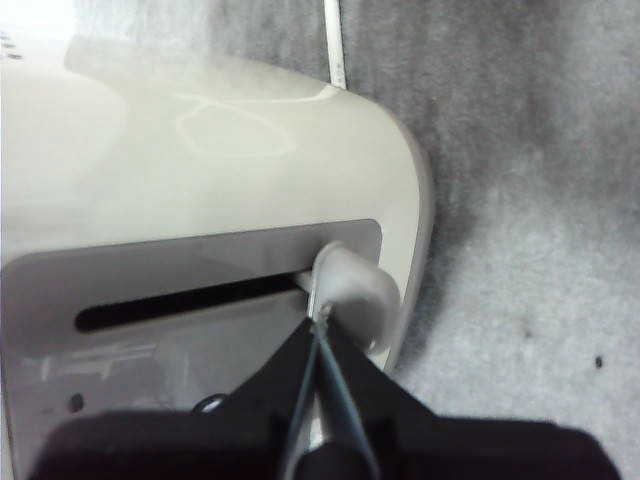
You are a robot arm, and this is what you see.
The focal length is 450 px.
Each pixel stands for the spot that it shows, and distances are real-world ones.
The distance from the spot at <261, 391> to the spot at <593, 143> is 11.6 cm.
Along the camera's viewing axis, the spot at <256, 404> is 8.2 cm out.
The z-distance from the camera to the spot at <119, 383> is 10.7 cm.
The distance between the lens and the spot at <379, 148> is 15.2 cm.
